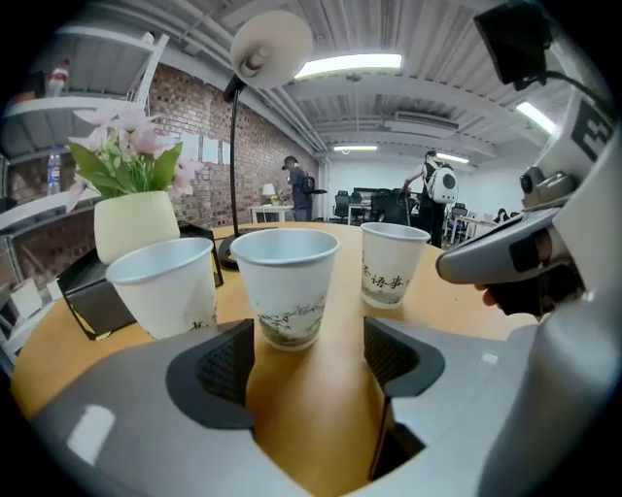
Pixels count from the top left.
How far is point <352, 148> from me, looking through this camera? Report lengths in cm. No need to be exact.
337 cm, roughly.
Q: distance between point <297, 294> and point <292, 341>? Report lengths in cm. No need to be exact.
Somewhere around 5 cm.
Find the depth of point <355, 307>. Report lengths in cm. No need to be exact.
Its depth is about 16 cm.
